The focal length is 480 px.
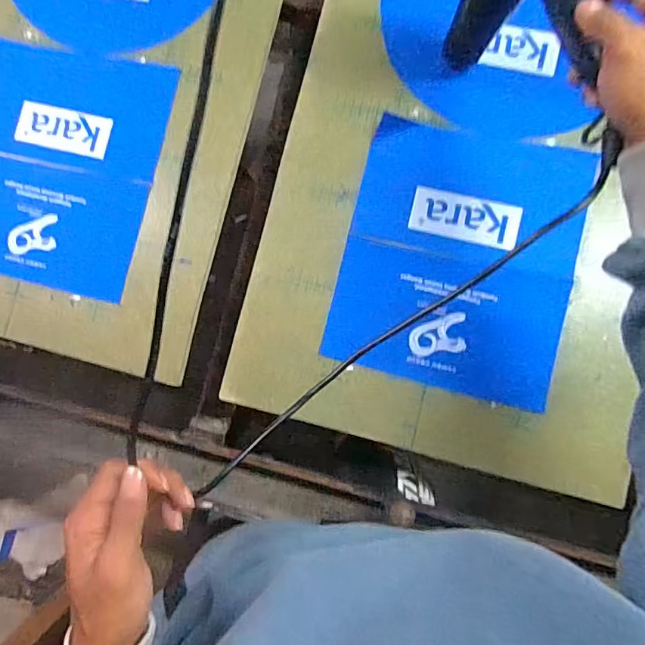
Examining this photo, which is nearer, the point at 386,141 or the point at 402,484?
the point at 386,141

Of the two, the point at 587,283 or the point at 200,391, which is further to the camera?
the point at 200,391

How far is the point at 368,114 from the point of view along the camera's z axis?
580mm

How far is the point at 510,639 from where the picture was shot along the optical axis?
0.251m

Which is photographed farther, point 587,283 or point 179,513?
point 587,283

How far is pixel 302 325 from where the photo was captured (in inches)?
22.13

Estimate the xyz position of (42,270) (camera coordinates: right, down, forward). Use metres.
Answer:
(-0.350, -0.065, 0.549)

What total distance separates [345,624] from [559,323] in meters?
0.411

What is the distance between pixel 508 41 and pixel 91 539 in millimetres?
659

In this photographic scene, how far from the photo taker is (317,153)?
1.884 feet

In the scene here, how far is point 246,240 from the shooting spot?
2.174 ft

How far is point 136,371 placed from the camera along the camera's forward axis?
1.804 feet

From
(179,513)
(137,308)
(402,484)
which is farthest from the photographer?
(402,484)

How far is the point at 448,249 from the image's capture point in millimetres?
571

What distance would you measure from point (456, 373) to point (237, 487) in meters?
0.277

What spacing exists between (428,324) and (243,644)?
373 millimetres

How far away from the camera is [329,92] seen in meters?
0.579

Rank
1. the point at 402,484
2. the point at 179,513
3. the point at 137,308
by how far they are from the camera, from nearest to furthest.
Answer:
the point at 179,513 < the point at 137,308 < the point at 402,484

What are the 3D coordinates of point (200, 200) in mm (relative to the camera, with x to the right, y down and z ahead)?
(-150, -148, 558)

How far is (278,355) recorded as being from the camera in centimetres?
56.2

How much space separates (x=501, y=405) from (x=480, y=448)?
0.171ft

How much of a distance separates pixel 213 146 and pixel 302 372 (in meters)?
0.290

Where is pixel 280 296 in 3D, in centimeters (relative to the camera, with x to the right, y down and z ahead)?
(-5.5, -3.1, 56.4)
